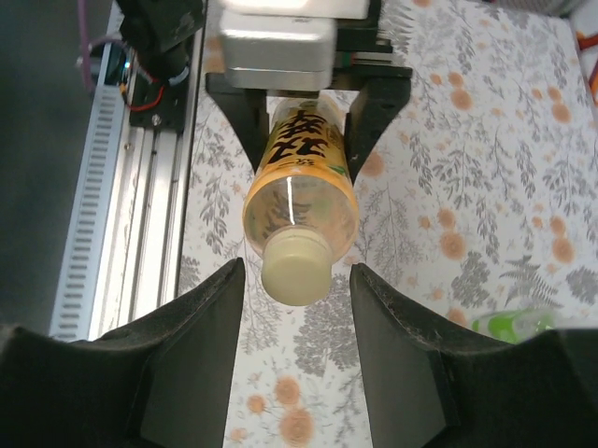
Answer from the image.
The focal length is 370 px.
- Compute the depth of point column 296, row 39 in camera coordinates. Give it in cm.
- It's roughly 12.6 centimetres from the lens.
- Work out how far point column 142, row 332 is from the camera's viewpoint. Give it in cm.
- 7.7 centimetres, roughly.
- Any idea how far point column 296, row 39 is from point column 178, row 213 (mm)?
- It comes to 381 millimetres.
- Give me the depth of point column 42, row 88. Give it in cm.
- Its depth is about 48.0 centimetres.
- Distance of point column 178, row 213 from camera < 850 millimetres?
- Yes
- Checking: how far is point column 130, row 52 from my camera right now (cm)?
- That's 51.4 centimetres.
